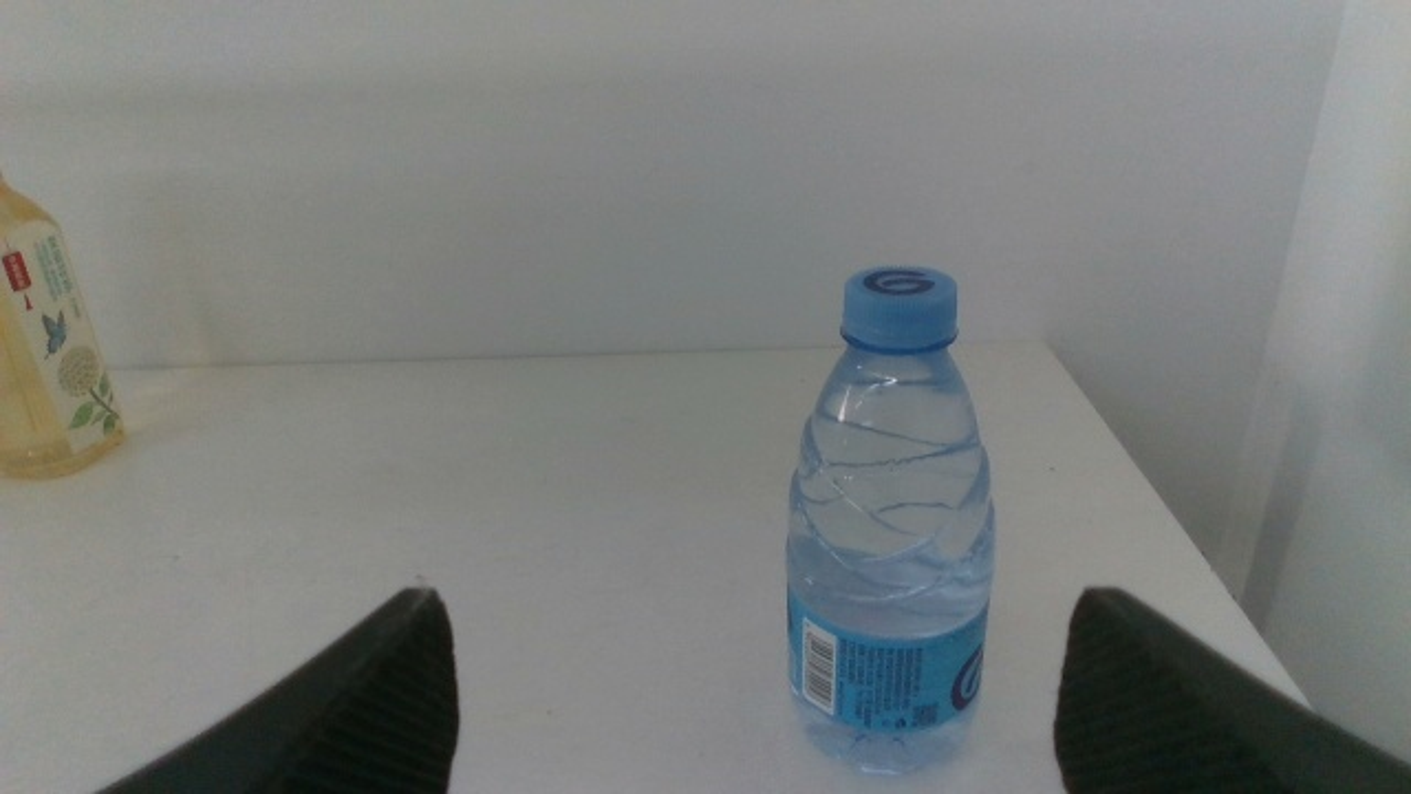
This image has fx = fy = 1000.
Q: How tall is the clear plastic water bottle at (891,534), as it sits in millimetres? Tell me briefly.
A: Its top is 166mm up.
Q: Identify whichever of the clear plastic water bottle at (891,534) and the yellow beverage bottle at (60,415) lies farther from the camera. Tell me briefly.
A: I'd go with the yellow beverage bottle.
